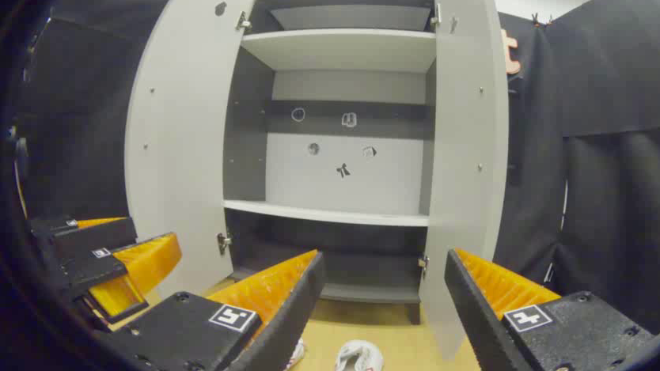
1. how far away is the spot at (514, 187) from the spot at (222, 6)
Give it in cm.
Roughly 129.2 cm
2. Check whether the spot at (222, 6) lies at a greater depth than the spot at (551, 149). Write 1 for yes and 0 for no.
0
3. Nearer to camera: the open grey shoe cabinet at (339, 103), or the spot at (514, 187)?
The open grey shoe cabinet at (339, 103)
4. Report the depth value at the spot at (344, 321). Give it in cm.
Roughly 56.4 cm
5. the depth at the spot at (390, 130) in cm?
Roughly 74.1 cm
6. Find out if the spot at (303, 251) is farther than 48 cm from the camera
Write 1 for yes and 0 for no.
1
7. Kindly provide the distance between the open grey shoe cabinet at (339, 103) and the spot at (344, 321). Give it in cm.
Roughly 71.7 cm
